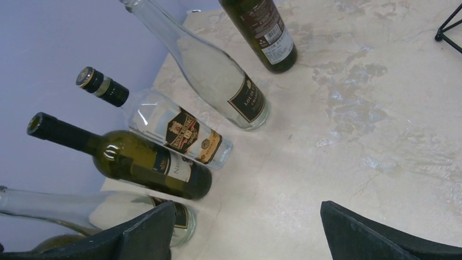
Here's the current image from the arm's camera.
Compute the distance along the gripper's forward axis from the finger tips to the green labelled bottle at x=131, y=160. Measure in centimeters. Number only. 16.5
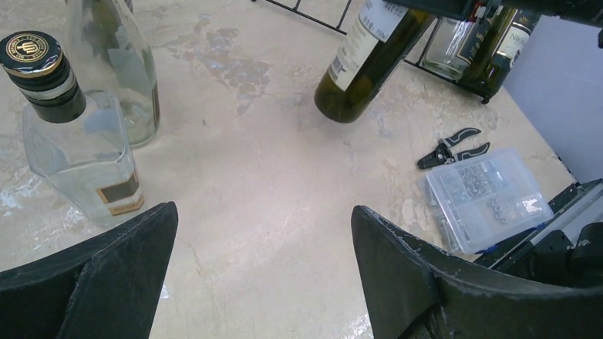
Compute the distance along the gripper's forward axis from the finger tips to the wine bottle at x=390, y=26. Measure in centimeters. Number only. 25.8
